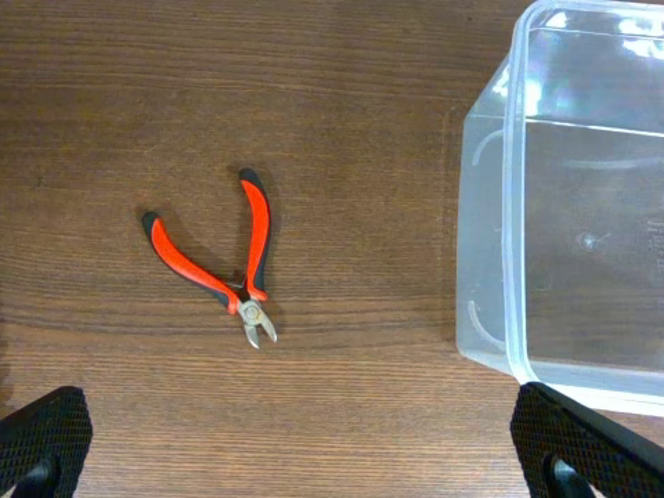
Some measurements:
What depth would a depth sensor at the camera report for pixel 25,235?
Approximately 10.7 in.

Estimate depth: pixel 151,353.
About 10.5 in.

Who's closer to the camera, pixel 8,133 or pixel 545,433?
Going with pixel 545,433.

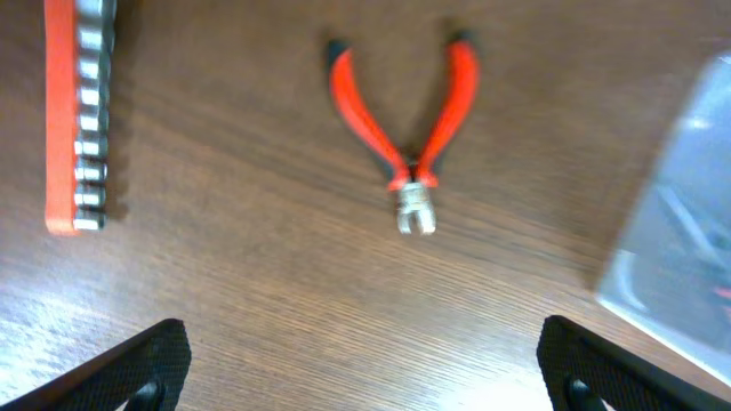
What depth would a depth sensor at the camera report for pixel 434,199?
Approximately 8.2 in.

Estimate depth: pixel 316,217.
About 8.0 in.

